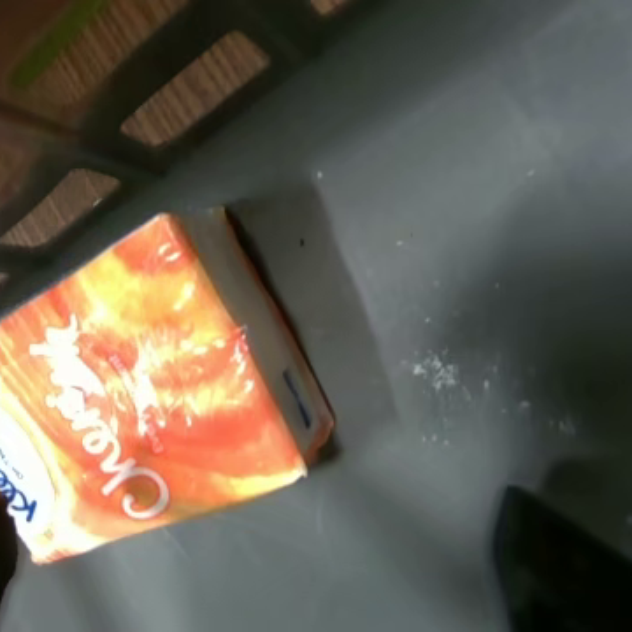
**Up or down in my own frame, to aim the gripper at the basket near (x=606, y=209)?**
Up

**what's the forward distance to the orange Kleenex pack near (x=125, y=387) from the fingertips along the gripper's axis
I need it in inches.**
0.4 inches

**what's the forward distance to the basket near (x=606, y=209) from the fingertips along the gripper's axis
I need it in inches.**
0.9 inches

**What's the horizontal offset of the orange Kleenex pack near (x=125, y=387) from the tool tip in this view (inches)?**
Left 0.8 inches

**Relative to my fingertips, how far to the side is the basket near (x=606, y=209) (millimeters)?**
Right 59 millimeters

